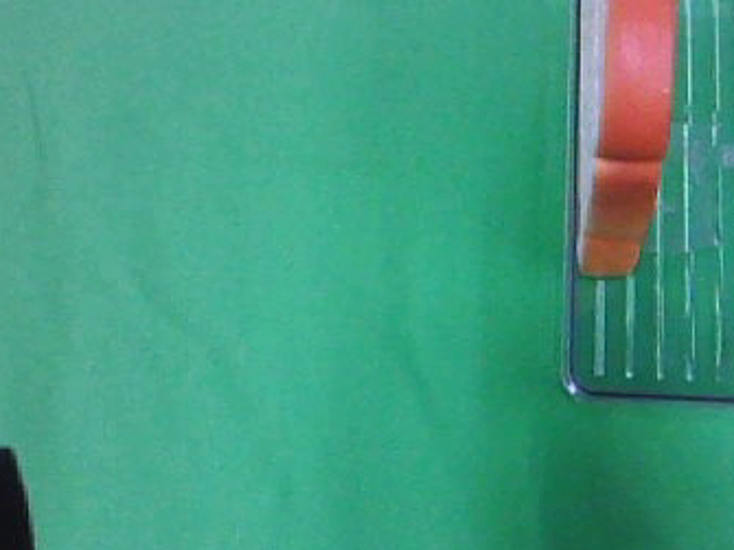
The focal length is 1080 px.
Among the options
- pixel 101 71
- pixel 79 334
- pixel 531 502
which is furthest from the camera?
pixel 101 71

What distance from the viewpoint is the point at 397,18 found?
0.43 m

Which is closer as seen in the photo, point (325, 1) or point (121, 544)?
point (121, 544)

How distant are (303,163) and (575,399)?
0.14 m

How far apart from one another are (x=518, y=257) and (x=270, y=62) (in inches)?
4.94

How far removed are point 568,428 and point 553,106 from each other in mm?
126

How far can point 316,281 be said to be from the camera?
0.41m

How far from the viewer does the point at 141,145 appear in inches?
16.71

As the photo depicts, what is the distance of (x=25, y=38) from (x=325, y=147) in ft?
0.42

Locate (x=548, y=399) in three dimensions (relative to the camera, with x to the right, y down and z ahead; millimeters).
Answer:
(66, 45, 389)

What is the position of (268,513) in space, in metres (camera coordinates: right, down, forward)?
(-0.034, 0.083, 0.386)

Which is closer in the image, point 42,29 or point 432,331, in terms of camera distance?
point 432,331

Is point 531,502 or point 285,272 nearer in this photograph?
point 531,502

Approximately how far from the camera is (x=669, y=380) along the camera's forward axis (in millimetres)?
388

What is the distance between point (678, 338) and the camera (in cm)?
39.2

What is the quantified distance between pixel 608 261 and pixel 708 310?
4.9 cm

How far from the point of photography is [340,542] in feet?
1.25

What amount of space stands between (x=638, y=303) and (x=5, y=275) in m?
0.23

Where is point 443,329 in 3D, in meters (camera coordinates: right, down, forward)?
(0.028, 0.020, 0.398)

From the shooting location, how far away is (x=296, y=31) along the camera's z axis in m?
0.43

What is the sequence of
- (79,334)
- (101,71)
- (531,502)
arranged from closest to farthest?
(531,502), (79,334), (101,71)

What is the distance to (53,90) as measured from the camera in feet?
1.42

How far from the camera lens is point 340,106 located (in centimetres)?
42.4
